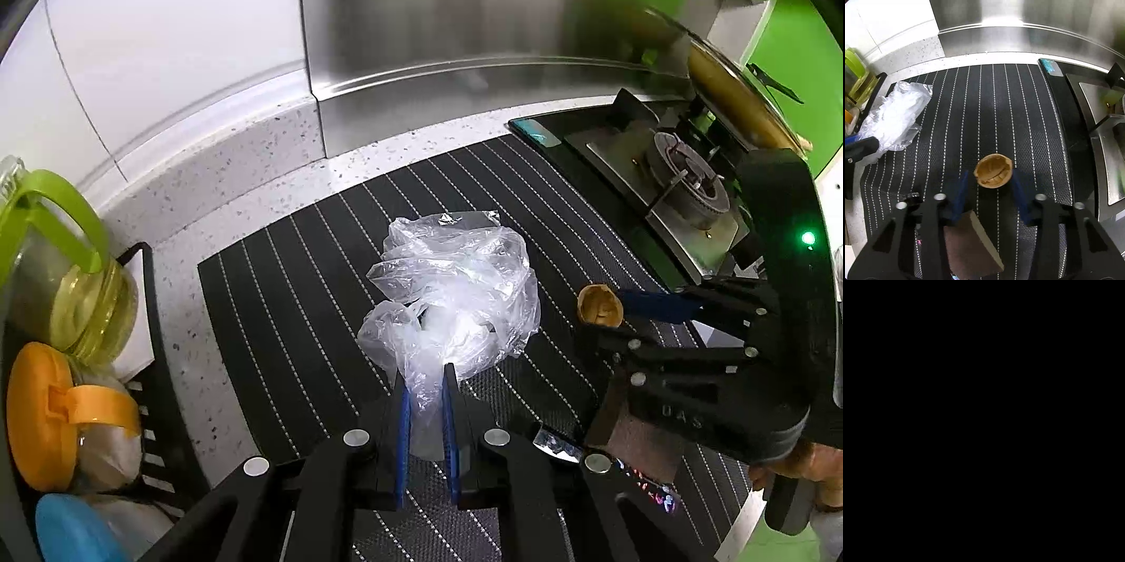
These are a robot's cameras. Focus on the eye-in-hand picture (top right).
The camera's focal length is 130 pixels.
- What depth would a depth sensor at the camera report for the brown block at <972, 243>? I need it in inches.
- Approx. 3.5 inches
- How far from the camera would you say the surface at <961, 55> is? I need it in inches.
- Approx. 8.7 inches
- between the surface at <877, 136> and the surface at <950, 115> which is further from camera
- The surface at <950, 115>
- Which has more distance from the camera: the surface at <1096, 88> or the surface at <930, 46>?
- The surface at <930, 46>
